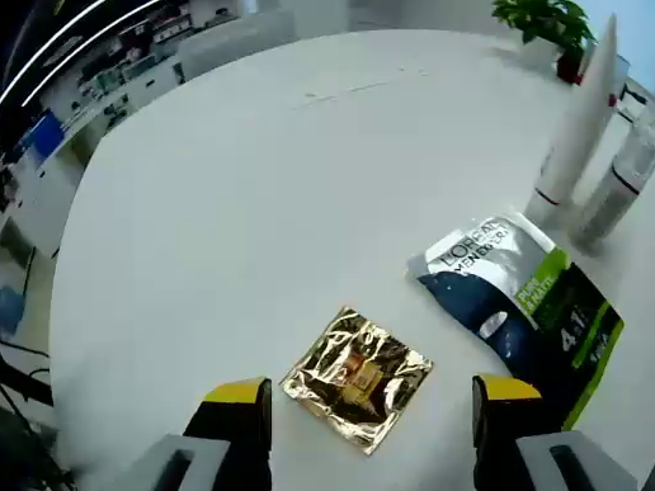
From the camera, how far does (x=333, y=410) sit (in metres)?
0.12

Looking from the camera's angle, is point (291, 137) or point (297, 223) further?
point (291, 137)

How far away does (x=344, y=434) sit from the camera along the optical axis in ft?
0.38

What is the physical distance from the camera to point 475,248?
16.9cm

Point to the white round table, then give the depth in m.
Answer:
[249,183], 0.245 m

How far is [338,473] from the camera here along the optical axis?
0.10m

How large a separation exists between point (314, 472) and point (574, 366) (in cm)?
17.2

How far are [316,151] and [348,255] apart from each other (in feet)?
0.43

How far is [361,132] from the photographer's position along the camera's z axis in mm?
275

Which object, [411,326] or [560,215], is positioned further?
[560,215]

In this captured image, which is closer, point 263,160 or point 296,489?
point 296,489

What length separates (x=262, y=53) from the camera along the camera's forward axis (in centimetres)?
66.4

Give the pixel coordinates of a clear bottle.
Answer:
(617, 189)

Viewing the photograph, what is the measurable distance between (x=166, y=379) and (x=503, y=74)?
2.552 feet

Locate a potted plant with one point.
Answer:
(547,12)

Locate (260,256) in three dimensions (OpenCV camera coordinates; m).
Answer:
(-0.048, 0.008, 0.190)

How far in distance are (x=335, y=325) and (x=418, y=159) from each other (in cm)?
17.4

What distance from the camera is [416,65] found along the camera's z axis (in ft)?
1.44

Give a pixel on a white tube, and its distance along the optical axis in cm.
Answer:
(573, 132), 10.4 cm

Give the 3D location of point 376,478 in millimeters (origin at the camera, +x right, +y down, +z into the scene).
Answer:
(20, 119, 97)

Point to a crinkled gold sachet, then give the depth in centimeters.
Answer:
(357, 377), 13.3 centimeters

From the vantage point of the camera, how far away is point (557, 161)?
0.418ft
